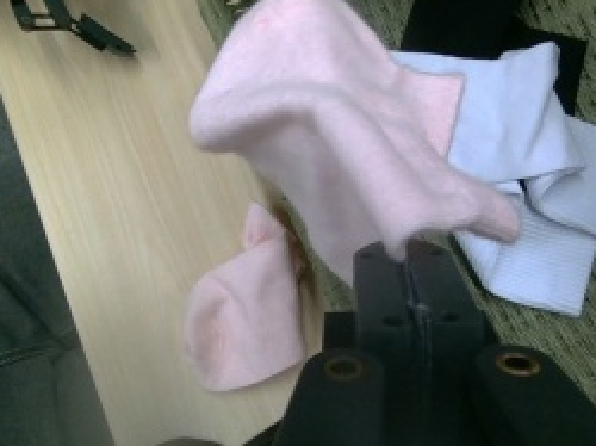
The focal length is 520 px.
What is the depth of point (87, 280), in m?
0.368
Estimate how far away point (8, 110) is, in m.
0.391
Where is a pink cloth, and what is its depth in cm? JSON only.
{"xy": [241, 318], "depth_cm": 33.6}
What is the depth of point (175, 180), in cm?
36.9
